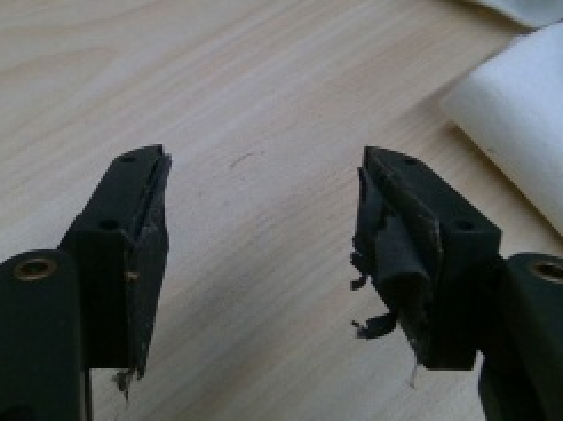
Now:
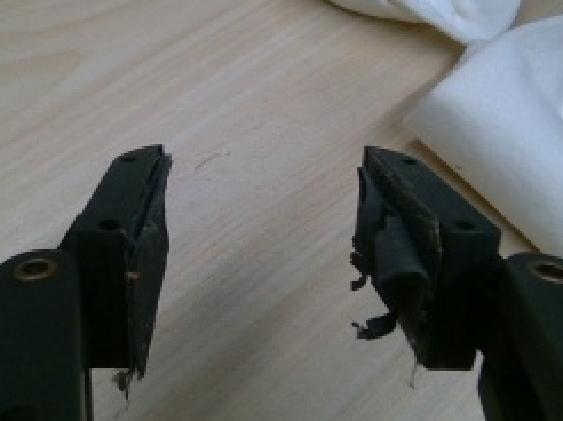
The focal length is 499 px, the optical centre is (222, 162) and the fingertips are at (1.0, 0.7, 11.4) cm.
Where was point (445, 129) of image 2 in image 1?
[481, 110]
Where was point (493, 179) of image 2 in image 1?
[523, 163]
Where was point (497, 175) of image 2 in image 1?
[529, 159]
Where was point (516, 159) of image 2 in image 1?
[549, 144]
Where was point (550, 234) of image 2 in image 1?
out of view
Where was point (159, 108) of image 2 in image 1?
[195, 104]
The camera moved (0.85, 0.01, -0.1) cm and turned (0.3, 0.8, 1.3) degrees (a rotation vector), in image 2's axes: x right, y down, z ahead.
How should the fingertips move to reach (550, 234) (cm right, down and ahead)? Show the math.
Match in image 1: out of view, so can't triangulate
Estimated depth ≈ 14.0 cm
Right of the camera = (x - centre x) · depth / focal length = (550 - 222) · 14.0 / 499 = 9.2 cm
Down from the camera = (y - centre y) · depth / focal length = (234 - 162) · 14.0 / 499 = 2.0 cm
Offset = (right, down, depth) - fingertips = (9.2, 2.0, 14.0) - (1.0, 0.7, 11.4) = (8.2, 1.3, 2.6) cm
Between the fingers? no
